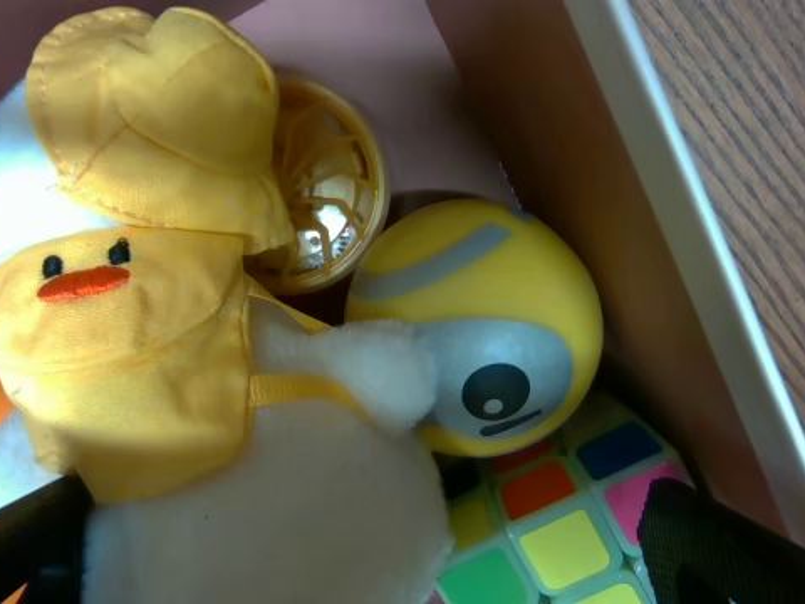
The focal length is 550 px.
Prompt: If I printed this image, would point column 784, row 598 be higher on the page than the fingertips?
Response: No.

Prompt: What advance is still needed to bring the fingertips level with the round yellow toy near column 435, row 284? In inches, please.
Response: Approx. 1.3 in.

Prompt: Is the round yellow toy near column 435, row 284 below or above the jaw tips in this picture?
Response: The round yellow toy near column 435, row 284 appears above the jaw tips in the picture.

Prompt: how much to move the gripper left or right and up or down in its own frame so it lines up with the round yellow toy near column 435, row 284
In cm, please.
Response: Move the gripper 1.2 cm right and 2.6 cm up.

